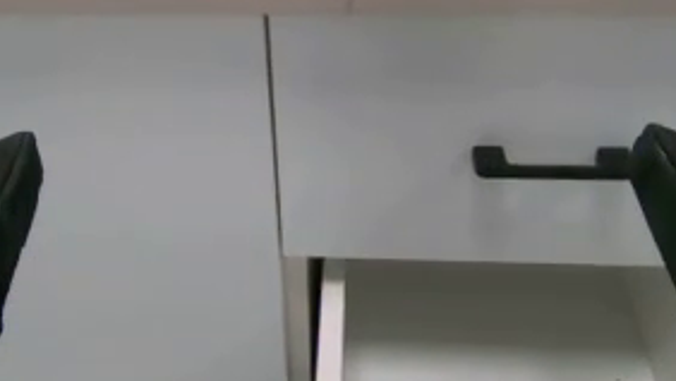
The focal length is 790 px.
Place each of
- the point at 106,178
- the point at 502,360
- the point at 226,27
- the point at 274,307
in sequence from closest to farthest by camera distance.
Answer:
the point at 226,27, the point at 106,178, the point at 274,307, the point at 502,360

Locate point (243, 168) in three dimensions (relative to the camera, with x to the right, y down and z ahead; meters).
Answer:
(-0.068, -0.015, 0.560)

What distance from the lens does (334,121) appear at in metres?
0.532

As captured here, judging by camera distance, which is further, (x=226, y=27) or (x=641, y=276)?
(x=641, y=276)

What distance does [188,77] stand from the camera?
511 millimetres

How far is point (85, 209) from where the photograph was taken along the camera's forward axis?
1.935 ft

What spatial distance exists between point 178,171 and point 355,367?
29.0 cm

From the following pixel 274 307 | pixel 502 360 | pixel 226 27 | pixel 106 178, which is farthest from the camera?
pixel 502 360

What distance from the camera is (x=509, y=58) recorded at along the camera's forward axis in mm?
499

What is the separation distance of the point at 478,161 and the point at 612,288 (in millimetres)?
361

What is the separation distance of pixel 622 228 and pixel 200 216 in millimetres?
311

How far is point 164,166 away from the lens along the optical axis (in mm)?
559

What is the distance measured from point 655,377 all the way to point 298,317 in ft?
1.117

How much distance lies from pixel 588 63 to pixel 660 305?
0.328 meters

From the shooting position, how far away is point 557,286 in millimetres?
827

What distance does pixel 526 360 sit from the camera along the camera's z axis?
0.761 metres

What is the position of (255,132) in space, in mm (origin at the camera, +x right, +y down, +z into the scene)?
(-57, -39, 538)

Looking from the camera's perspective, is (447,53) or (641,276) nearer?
(447,53)

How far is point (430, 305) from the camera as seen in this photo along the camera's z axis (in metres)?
0.804

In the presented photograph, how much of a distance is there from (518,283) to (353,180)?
0.331 metres

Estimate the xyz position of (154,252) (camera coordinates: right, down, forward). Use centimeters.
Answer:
(-14.6, 5.0, 61.8)

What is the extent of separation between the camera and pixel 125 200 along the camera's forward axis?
0.581 metres

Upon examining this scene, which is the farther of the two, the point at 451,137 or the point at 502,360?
the point at 502,360
